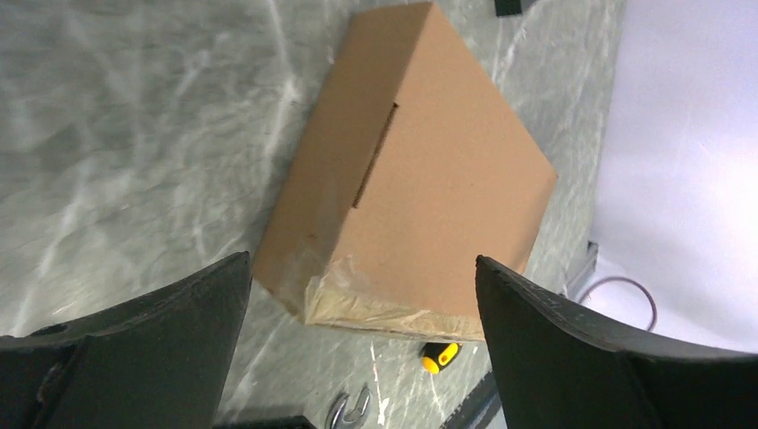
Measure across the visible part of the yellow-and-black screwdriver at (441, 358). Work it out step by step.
Actual size ≈ 3.7 cm
Edges: (421, 358), (455, 359)
Size in the image = √((455 − 421)² + (359 − 358)²) = 34 px
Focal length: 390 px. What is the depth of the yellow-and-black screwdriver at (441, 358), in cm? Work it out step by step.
Depth = focal length × actual size / size in the image = 390 × 3.7 / 34 = 42.4 cm
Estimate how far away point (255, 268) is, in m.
0.237
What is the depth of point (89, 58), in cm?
15.9
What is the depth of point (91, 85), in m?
0.161
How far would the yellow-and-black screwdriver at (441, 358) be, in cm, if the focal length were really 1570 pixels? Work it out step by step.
Depth = focal length × actual size / size in the image = 1570 × 3.7 / 34 = 170.9 cm
